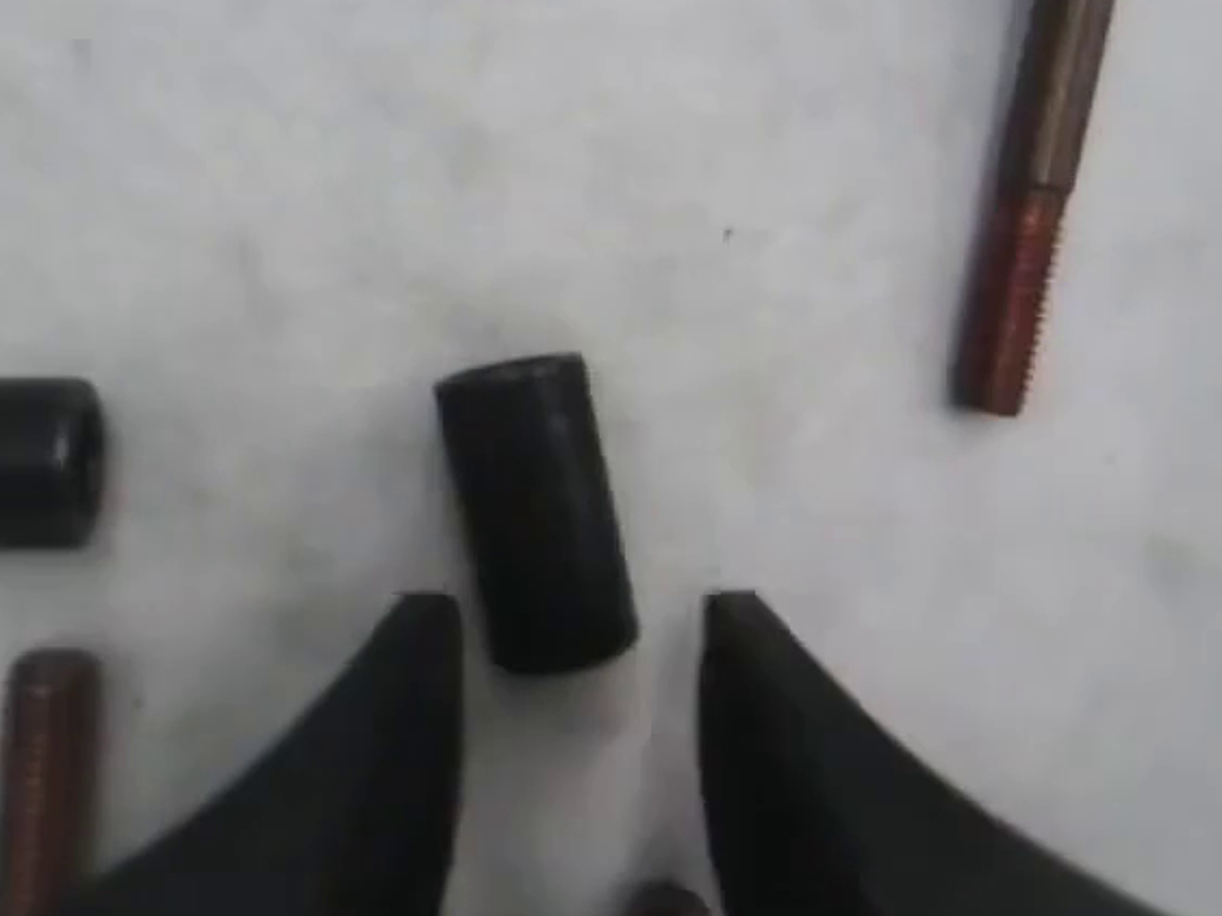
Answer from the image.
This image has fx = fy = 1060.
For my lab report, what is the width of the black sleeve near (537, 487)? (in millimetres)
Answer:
approximately 17 millimetres
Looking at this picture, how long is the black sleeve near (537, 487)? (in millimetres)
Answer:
approximately 36 millimetres
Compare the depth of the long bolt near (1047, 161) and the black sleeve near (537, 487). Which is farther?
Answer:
the long bolt
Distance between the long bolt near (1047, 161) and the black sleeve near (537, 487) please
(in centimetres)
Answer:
approximately 7.9 centimetres
